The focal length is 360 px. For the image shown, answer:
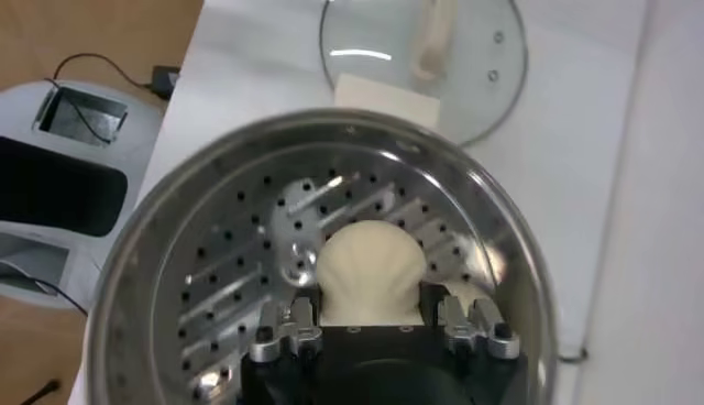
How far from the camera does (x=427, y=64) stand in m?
0.44

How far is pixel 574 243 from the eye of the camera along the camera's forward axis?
486mm

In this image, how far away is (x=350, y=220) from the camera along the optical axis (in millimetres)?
305

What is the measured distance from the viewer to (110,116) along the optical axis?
969 mm

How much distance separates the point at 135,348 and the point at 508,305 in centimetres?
27.3

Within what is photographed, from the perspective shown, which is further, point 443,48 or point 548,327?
point 443,48

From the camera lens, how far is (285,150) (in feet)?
0.94

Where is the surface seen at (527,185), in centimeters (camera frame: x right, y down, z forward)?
(23.2, -3.2, 48.5)

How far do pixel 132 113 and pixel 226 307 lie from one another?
873mm

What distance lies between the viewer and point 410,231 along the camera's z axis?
30.9 cm

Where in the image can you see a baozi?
[369, 272]

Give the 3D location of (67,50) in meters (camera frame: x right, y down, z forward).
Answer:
(-0.924, -0.512, 1.154)

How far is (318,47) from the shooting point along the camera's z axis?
18.35 inches

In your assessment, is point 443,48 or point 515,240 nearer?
point 515,240

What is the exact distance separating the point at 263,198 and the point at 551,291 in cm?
22.6

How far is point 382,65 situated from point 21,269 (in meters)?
0.99

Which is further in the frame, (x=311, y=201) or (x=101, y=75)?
(x=101, y=75)

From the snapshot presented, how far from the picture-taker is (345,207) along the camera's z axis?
12.10 inches
